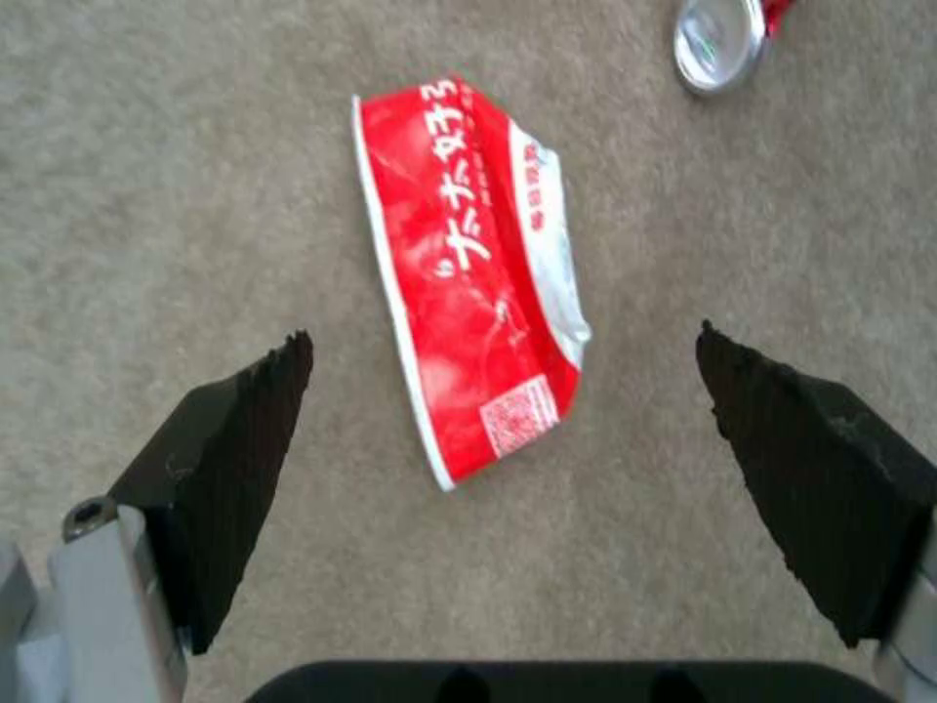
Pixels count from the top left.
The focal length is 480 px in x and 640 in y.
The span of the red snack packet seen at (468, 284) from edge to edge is 0.093 m.
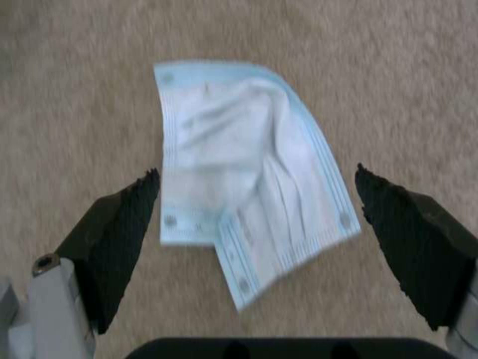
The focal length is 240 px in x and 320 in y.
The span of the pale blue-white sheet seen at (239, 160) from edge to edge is 0.101 m.
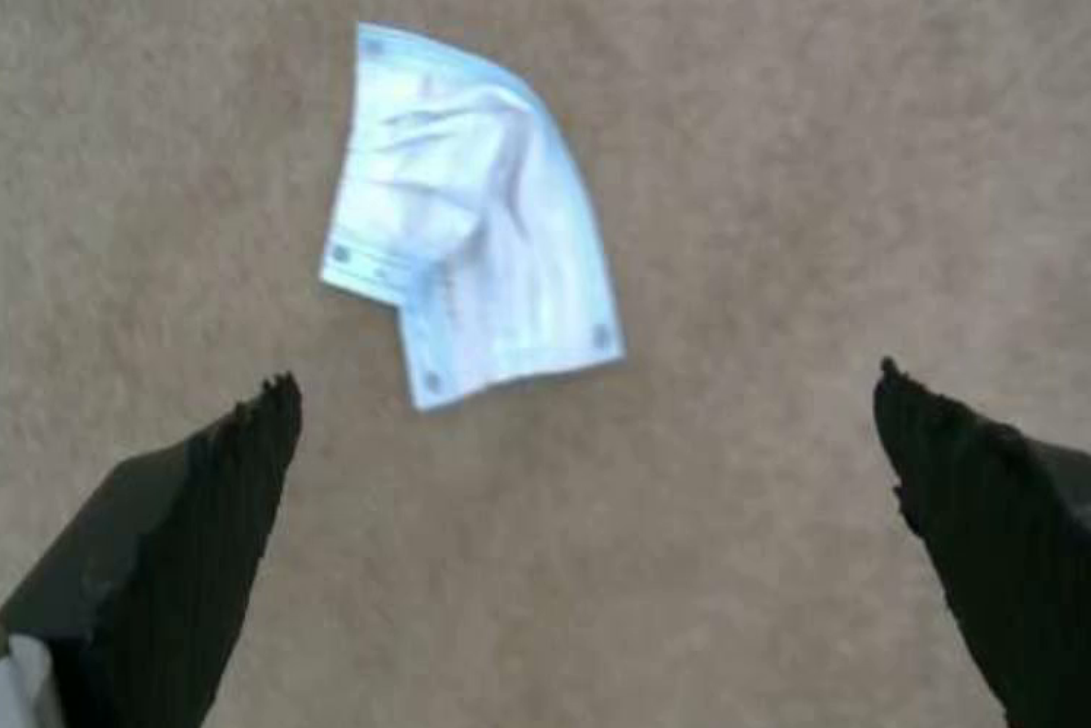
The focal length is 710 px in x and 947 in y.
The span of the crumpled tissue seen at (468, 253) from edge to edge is 0.107 m.
